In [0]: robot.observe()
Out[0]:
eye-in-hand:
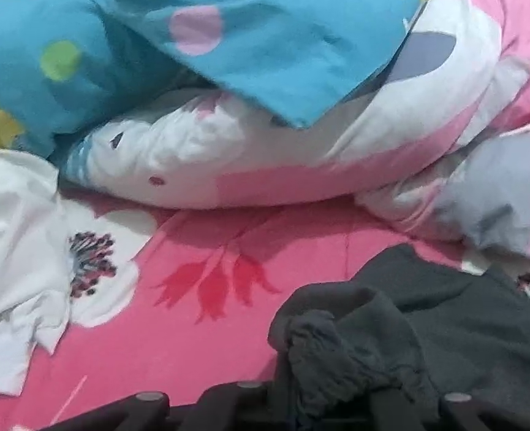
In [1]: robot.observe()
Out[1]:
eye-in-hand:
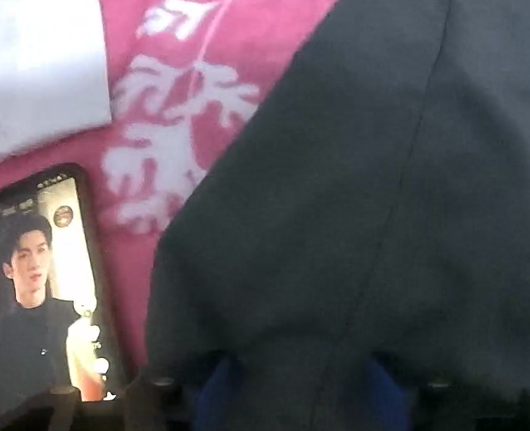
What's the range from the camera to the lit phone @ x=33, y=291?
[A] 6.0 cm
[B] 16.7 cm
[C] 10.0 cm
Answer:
B
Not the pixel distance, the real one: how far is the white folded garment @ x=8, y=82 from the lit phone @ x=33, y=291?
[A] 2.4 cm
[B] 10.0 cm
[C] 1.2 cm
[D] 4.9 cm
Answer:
B
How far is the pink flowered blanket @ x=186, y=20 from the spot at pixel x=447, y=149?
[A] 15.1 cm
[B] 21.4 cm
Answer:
A
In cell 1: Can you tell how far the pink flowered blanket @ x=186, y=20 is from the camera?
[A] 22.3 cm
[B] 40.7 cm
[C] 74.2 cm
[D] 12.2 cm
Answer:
A
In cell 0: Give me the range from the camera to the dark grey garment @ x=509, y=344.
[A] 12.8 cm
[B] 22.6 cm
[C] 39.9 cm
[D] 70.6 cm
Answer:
C
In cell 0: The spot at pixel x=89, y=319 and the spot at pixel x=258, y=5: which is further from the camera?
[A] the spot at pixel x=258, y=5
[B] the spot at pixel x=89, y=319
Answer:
B
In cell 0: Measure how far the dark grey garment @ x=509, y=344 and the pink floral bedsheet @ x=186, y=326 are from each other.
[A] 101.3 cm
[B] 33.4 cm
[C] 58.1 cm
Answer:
B
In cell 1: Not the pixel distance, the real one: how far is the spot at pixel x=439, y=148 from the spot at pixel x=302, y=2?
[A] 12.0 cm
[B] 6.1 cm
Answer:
A
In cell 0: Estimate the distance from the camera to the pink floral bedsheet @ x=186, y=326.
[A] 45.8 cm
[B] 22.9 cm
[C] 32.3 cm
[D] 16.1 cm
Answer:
A
